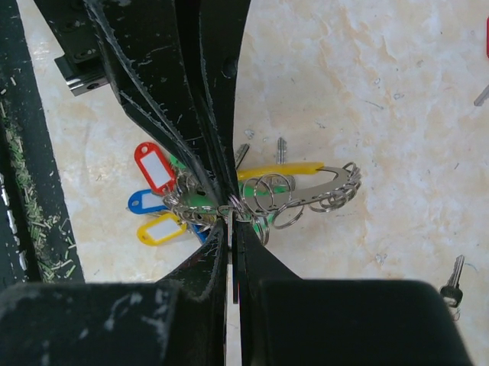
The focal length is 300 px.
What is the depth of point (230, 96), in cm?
12.4
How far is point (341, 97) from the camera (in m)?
0.27
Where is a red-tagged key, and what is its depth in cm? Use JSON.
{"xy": [158, 173], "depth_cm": 22.2}
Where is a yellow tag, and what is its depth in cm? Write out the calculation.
Position in the image: (165, 228)
Endpoints: (156, 219), (167, 240)
Size in pixels = sqrt((167 - 156)**2 + (240 - 219)**2) = 24 px
Actual size ~ 2.0 cm
Depth = focal length * actual size / size in pixels = 300 * 2.0 / 24 = 25.0 cm
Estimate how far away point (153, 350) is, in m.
0.03
